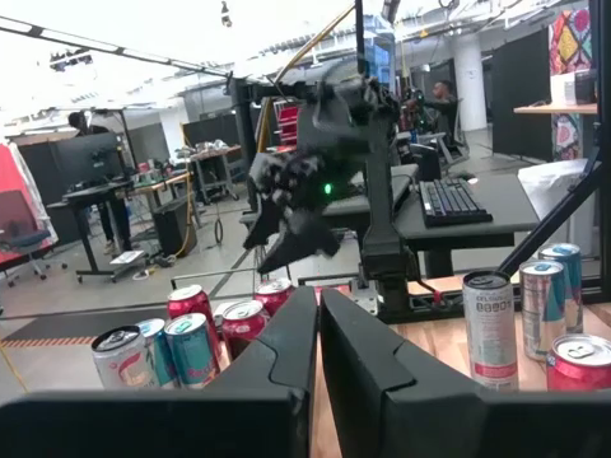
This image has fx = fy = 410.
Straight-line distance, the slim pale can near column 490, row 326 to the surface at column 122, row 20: 4926 millimetres.
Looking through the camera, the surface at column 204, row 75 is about 5360 millimetres away.
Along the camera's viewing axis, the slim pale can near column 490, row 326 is 516 millimetres out.
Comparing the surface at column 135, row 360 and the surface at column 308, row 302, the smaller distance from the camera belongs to the surface at column 308, row 302.
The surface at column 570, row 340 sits 437 millimetres from the camera.
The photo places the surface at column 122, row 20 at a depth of 4267 millimetres.
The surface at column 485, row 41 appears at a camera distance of 5098 millimetres.
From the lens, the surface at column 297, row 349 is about 70 millimetres away.
